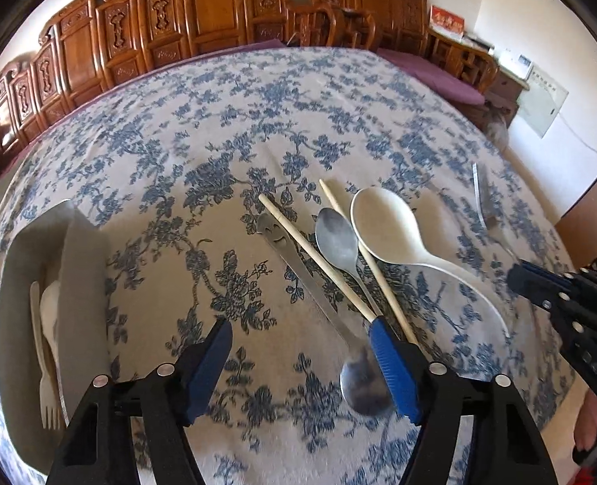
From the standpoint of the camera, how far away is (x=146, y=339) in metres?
0.134

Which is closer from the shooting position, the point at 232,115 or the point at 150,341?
the point at 150,341

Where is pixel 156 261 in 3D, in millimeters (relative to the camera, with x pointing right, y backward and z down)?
(-109, -164, 13)

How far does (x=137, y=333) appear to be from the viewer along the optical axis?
0.135 metres

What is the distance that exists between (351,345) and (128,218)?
21.5 centimetres

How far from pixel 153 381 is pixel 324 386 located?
0.324ft

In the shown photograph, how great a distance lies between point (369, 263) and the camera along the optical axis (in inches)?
6.50

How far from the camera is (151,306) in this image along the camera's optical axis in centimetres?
14.6

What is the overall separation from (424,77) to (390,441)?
102.3 centimetres

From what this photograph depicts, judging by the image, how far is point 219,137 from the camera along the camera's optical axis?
0.798 ft

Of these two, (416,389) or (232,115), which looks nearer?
(416,389)

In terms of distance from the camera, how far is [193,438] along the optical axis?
0.102m

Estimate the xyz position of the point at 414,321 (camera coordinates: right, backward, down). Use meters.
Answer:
(0.079, -0.147, 0.053)

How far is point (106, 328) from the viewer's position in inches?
5.22

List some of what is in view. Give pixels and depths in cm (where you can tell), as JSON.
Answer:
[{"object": "grey tray", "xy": [79, 266]}, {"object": "light white plastic spoon", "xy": [386, 226], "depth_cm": 16.9}]

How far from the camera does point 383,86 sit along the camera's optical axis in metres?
0.349

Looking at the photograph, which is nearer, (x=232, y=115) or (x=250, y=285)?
(x=250, y=285)

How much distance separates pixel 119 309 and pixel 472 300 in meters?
0.274
